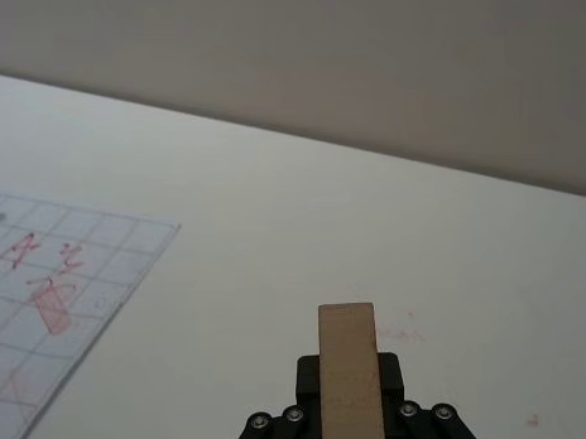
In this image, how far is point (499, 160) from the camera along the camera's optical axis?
409 millimetres

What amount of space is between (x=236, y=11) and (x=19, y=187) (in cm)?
21.7

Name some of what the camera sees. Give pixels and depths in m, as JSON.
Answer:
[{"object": "stamp", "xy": [349, 375], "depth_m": 0.148}]

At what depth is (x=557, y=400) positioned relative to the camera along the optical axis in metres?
0.250

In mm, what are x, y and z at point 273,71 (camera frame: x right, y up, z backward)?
(-16, 128, -438)

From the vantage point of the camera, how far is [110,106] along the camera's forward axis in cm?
48.2

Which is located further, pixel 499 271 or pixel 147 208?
pixel 147 208

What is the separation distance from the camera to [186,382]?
0.261 meters

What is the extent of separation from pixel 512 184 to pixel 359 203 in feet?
0.422

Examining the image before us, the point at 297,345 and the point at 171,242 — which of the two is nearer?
the point at 297,345

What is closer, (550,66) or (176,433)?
(176,433)

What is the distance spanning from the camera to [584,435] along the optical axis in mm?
233

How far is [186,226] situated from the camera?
36.1 cm

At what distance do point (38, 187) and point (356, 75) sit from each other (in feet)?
0.861

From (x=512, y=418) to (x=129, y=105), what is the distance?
416 mm

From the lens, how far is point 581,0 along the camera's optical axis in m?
0.314

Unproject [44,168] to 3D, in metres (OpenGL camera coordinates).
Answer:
(-0.195, 0.040, -0.410)

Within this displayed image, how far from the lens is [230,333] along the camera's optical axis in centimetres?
28.7
